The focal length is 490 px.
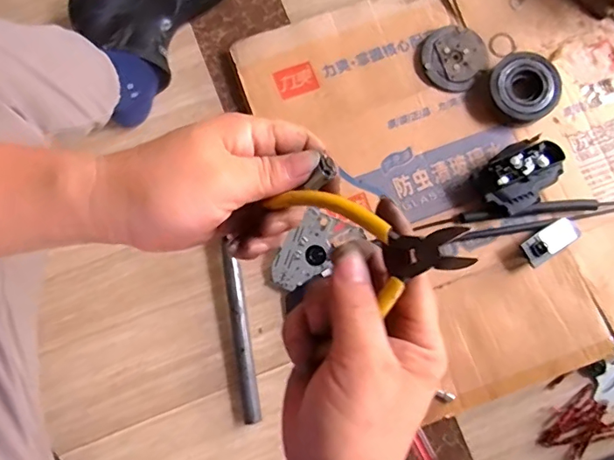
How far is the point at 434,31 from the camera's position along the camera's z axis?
2.538ft

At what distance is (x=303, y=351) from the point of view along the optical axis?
0.261 meters

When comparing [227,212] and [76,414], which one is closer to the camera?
[227,212]

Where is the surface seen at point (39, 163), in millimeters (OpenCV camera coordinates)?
(-137, -34, 251)

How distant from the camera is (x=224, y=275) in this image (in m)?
0.727

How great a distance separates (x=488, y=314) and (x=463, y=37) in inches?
16.90

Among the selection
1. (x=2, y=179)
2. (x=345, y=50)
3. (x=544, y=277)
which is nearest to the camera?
(x=2, y=179)

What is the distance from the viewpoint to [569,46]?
0.781 m

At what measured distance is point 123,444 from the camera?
0.703m

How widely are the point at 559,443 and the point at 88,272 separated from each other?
0.728 metres

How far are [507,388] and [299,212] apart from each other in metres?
0.540

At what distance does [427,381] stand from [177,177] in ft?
0.516

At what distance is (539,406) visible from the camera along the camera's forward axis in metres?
0.706

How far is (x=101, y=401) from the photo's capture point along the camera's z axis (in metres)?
0.711

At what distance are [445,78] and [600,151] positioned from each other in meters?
0.262

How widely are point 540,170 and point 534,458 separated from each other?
409mm

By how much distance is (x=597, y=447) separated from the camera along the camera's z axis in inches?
27.33

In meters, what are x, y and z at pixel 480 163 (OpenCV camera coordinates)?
(0.265, -0.101, 0.747)

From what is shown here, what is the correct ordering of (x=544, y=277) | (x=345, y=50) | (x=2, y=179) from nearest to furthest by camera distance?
(x=2, y=179), (x=544, y=277), (x=345, y=50)

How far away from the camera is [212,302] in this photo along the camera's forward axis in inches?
28.58

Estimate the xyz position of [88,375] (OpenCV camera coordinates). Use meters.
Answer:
(-0.318, 0.212, 0.714)

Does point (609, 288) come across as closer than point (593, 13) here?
Yes

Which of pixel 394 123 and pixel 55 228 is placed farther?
pixel 394 123
